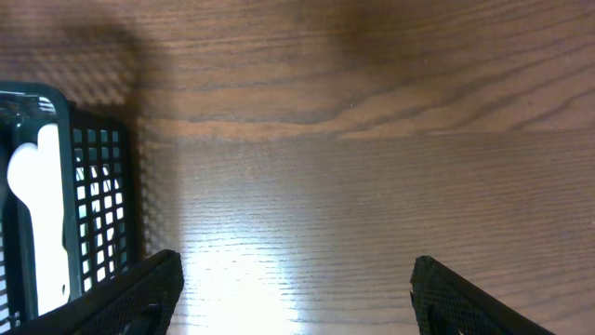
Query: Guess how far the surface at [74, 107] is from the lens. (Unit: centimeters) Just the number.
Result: 18.5
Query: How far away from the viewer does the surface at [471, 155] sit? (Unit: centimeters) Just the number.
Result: 24.7
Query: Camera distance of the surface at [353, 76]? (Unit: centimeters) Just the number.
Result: 24.6
